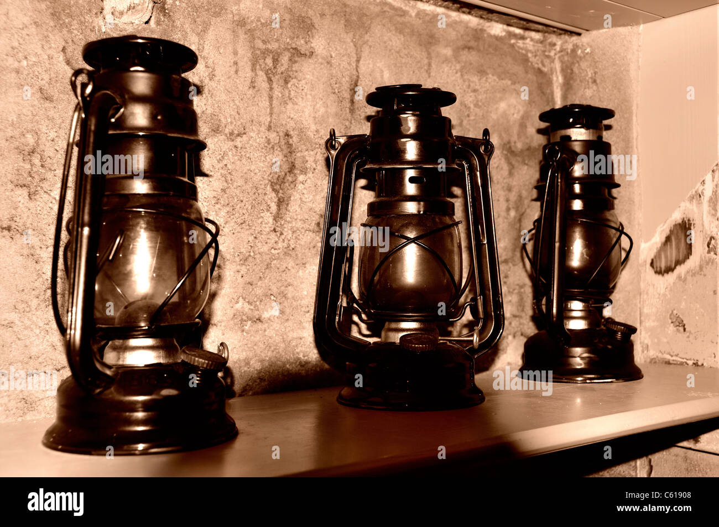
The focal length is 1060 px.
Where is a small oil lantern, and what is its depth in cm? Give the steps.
Position in the image: (137, 260)
Opposite edges: (131, 36), (140, 453)
Size in the image = √((140 - 131)² + (453 - 36)²) = 417 px
Physical size ≈ 24.6 cm
Depth = focal length × physical size / size in the image = 1060 × 24.6 / 417 = 62.5 cm
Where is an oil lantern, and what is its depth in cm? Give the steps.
Position in the image: (409, 259)
Opposite edges: (405, 409), (411, 84)
Size in the image = √((411 - 405)² + (409 - 84)²) = 325 px
Physical size ≈ 22.7 cm
Depth = focal length × physical size / size in the image = 1060 × 22.7 / 325 = 74.0 cm
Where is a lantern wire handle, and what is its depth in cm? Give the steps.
Position in the image: (59, 220)
Opposite edges: (61, 332), (78, 93)
Size in the image = √((78 - 61)² + (332 - 93)²) = 240 px
Physical size ≈ 13.8 cm
Depth = focal length × physical size / size in the image = 1060 × 13.8 / 240 = 61.0 cm
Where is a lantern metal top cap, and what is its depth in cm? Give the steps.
Position in the image: (139, 55)
Opposite edges: (83, 50), (196, 57)
Size in the image = √((196 - 83)² + (57 - 50)²) = 113 px
Physical size ≈ 6.7 cm
Depth = focal length × physical size / size in the image = 1060 × 6.7 / 113 = 62.8 cm
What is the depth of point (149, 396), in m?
0.602
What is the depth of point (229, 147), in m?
0.765
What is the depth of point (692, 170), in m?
0.931
